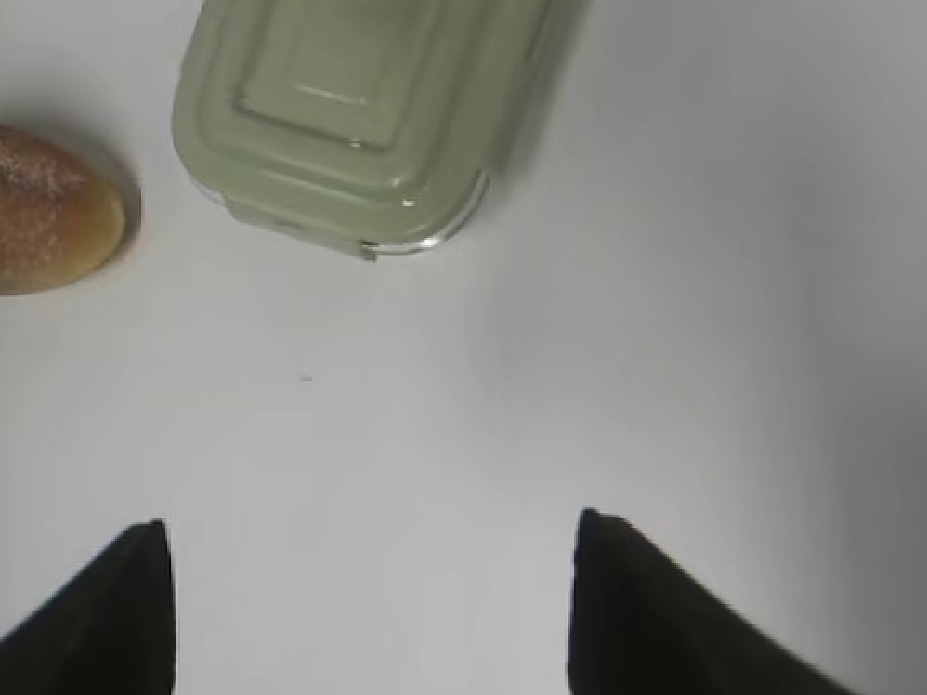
- vertical error from the gripper axis to the lunch box at (357, 101), wrist view (centimetres): up 4.1
